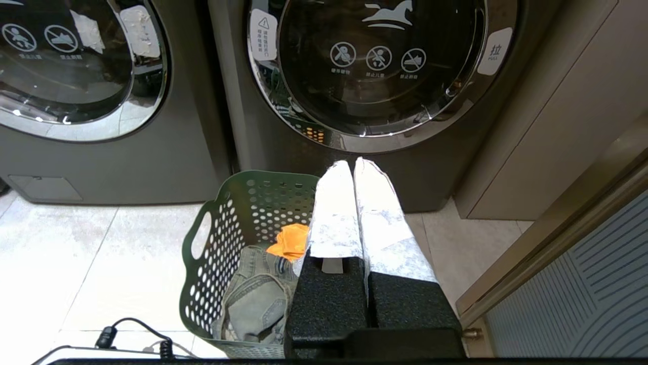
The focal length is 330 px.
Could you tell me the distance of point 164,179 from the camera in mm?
957

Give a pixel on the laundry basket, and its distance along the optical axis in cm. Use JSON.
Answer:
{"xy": [238, 243], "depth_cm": 88.0}

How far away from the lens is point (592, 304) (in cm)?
50.0

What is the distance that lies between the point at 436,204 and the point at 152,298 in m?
0.89

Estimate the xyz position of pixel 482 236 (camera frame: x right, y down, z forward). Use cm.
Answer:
(51.5, 17.3, 107.4)

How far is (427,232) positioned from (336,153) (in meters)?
0.44

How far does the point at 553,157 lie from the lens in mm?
882

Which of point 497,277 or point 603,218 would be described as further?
point 497,277

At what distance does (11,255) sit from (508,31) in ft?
4.53

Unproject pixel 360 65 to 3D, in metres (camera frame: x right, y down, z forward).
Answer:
(0.071, -0.250, 0.689)

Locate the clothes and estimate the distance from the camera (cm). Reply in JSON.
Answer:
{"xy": [263, 289], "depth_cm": 77.1}

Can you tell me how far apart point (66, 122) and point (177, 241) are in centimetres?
42.1

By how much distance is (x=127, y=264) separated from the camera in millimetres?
927

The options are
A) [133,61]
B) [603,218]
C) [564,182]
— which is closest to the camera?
[603,218]

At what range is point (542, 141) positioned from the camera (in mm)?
834

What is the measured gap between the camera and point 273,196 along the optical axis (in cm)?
84.3

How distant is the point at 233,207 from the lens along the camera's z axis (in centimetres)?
81.0

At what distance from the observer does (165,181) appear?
3.167 feet
